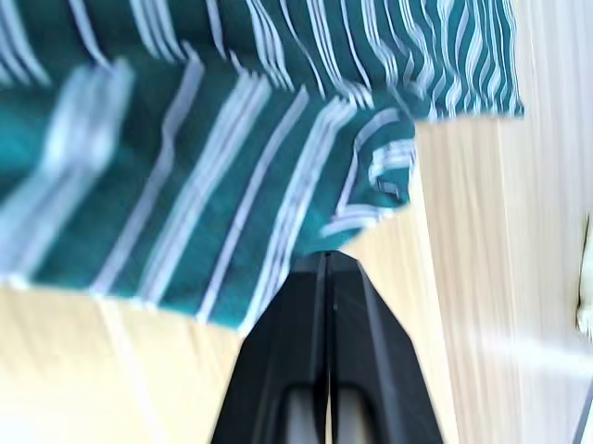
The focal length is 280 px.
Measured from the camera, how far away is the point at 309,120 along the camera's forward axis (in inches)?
5.49

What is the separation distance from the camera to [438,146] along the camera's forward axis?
0.725 ft

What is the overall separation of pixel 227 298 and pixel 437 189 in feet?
0.604

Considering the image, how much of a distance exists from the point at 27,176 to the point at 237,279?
7.6cm

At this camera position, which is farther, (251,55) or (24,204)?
(251,55)

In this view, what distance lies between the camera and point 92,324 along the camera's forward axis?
0.348 ft

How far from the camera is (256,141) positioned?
127mm

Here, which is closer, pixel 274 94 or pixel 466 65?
pixel 274 94

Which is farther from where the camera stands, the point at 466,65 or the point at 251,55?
the point at 466,65

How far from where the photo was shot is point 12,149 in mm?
80

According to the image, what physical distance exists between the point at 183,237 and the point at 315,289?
0.074 metres

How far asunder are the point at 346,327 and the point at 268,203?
87 millimetres

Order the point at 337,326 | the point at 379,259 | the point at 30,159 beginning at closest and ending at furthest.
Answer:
the point at 337,326
the point at 30,159
the point at 379,259

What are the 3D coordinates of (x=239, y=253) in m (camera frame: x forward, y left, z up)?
(0.128, 0.028, -0.008)

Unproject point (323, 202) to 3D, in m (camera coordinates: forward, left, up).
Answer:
(0.142, -0.012, 0.017)

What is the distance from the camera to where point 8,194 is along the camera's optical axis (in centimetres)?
8.1

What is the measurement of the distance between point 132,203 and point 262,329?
0.076m

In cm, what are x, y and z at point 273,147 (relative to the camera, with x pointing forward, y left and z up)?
(13.1, 1.3, 4.1)

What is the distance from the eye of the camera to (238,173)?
4.97 inches

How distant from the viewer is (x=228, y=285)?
12.0 centimetres

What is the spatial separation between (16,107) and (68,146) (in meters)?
0.015

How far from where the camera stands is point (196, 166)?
11.6 cm

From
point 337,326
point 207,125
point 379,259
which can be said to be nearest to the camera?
point 337,326
